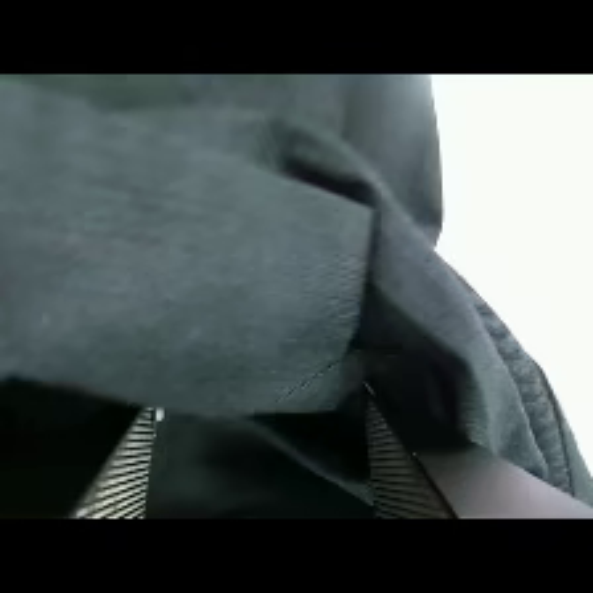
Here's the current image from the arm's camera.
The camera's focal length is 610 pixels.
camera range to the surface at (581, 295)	288mm.
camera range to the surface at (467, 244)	270mm.
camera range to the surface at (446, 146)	257mm.
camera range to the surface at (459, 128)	256mm.
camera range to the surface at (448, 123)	255mm.
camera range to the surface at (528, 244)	276mm.
